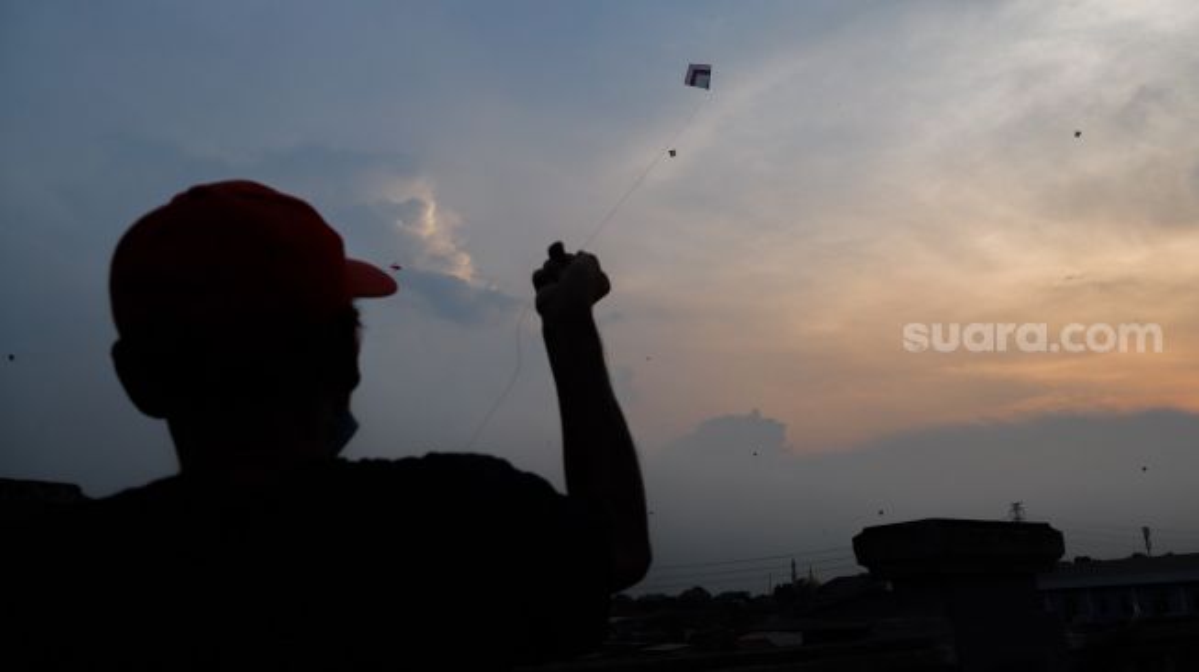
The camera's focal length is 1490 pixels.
Along the viewing direction, how far away is the red baseball cap? Answer in a sentence.
From where the picture was taken, the red baseball cap is about 1.30 m away.
